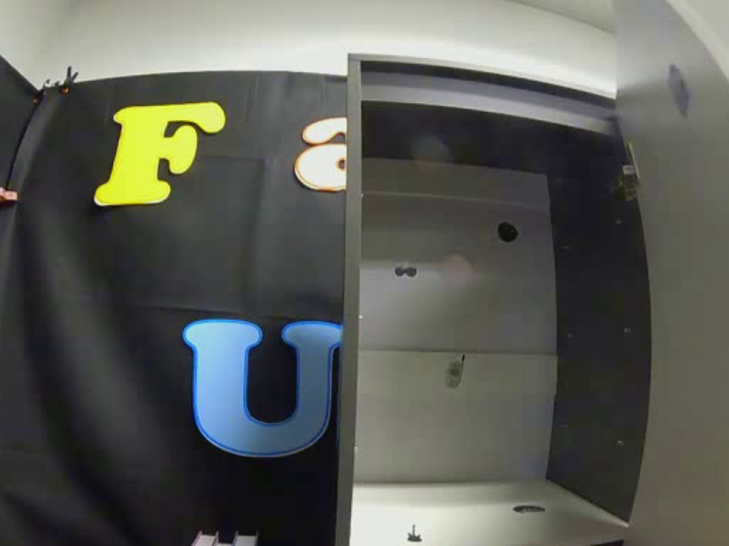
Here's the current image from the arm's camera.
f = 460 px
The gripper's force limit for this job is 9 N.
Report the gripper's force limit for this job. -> The gripper's force limit is 9 N.
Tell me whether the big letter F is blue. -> No, the letter F is yellow.
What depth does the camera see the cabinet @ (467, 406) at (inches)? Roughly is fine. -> 28
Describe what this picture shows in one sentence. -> A grey cabinet with its door open stands in front of a black cloth backdrop decorated with large colourful letters.
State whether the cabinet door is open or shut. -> Wide open
